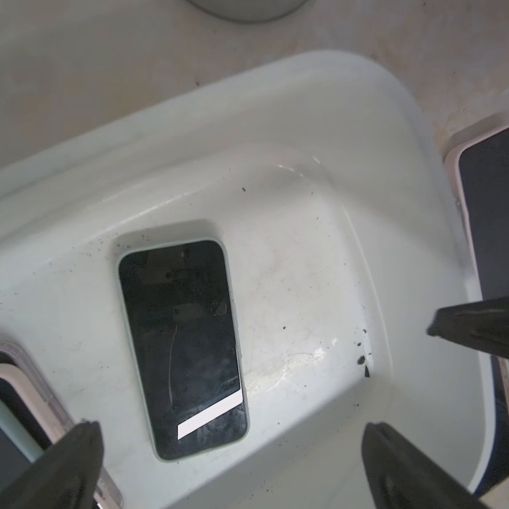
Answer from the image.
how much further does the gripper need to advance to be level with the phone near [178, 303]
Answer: 10.5 centimetres
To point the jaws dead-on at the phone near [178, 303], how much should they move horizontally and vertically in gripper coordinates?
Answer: Left: 3.1 centimetres, then down: 2.2 centimetres
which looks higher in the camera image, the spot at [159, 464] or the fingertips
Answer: The fingertips
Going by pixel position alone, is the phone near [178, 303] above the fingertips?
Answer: Yes
